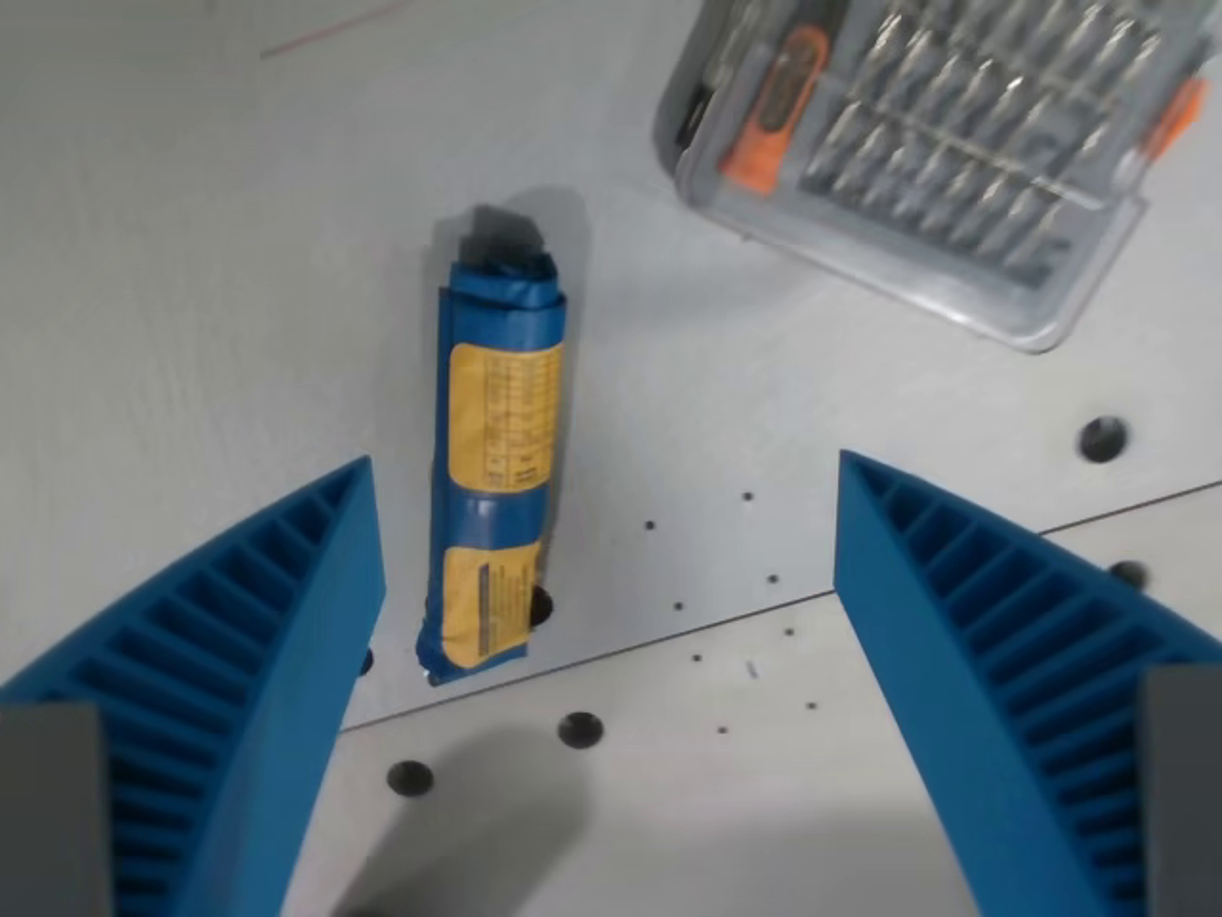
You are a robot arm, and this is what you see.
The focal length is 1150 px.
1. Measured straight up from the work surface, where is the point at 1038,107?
about 0.015 m
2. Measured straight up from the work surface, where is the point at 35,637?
about 0.000 m
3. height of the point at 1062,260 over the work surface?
about 0.016 m
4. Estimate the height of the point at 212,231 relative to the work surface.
about 0.000 m
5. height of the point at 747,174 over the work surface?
about 0.019 m
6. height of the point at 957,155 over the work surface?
about 0.016 m
